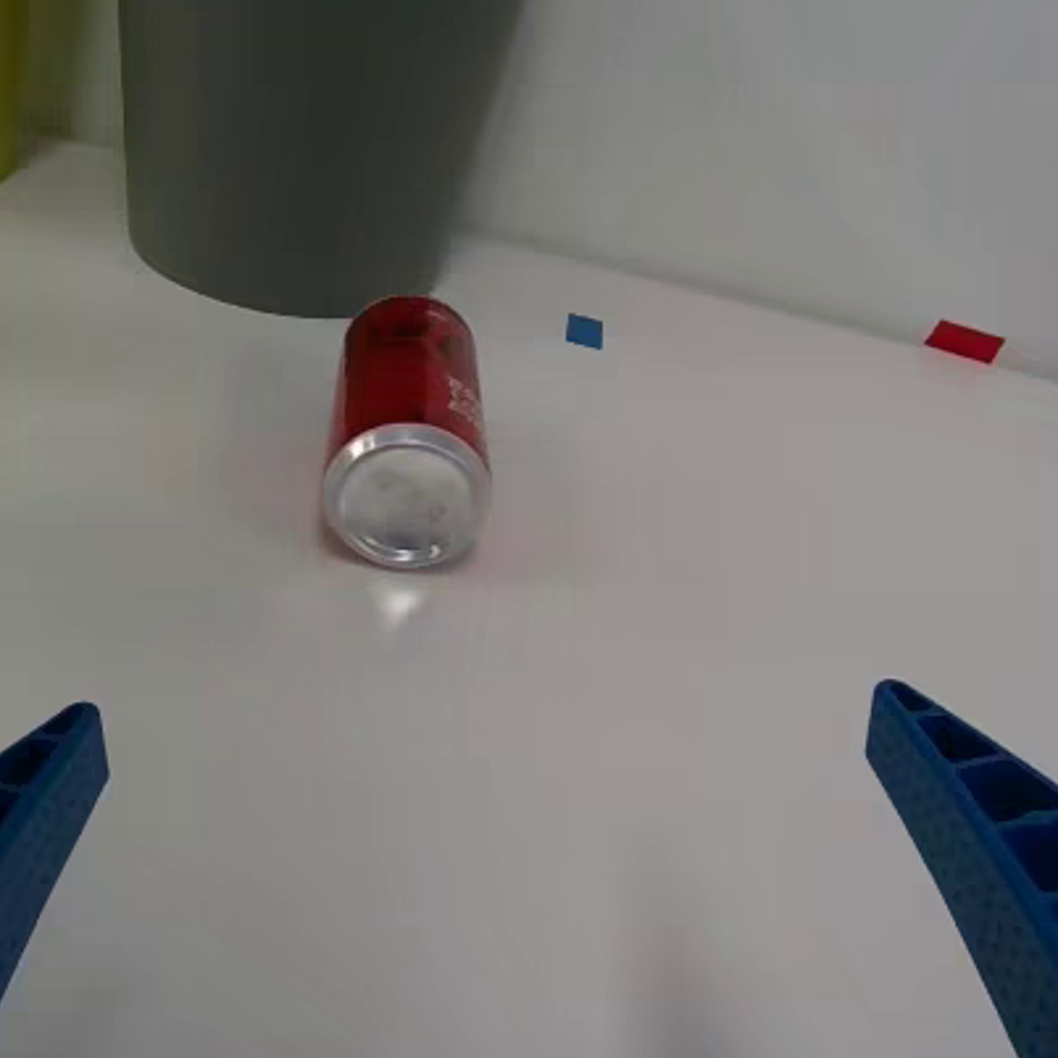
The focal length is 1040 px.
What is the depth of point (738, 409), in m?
0.50
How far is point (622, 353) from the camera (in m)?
0.52
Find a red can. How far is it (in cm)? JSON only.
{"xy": [406, 459], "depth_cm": 30.9}
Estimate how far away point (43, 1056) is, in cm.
18.6
